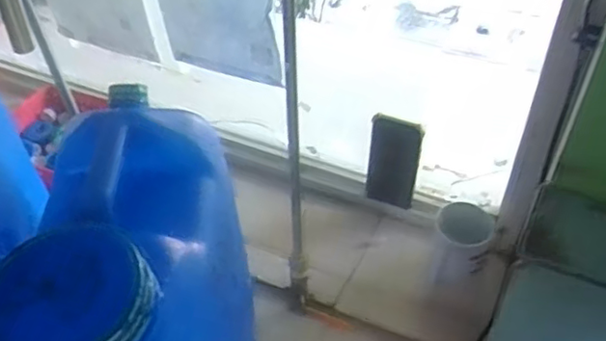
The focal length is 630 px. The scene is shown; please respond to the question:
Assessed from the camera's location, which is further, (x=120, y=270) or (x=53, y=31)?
(x=53, y=31)

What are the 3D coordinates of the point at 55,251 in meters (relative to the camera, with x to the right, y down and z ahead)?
(-0.187, 0.062, 0.479)

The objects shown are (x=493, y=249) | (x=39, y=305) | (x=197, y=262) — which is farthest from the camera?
(x=493, y=249)

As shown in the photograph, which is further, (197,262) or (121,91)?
(121,91)

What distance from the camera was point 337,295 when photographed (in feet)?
3.019

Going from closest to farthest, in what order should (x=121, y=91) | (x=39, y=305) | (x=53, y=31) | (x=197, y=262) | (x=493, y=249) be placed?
(x=39, y=305)
(x=197, y=262)
(x=121, y=91)
(x=493, y=249)
(x=53, y=31)

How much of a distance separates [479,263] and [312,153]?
33.0 centimetres

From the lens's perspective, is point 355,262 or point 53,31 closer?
point 355,262

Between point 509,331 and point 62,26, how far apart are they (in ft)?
2.984

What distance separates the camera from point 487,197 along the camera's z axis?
3.065 feet

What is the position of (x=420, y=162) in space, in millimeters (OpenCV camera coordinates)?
(178, -12, 960)

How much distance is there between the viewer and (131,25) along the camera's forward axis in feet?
3.387

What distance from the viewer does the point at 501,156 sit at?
87.5 cm

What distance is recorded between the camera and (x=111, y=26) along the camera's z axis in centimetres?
106.2

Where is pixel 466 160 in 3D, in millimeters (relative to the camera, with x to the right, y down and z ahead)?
(236, -15, 915)

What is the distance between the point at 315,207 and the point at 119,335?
596 mm

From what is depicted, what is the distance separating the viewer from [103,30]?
3.544 feet

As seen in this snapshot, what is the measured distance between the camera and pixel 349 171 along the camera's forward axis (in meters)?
1.036

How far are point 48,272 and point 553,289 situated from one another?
1.413 ft

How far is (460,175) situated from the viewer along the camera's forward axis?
93.1 centimetres

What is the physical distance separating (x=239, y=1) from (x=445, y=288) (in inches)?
19.39

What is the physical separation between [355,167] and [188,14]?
0.354 metres

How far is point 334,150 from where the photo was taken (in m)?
1.042
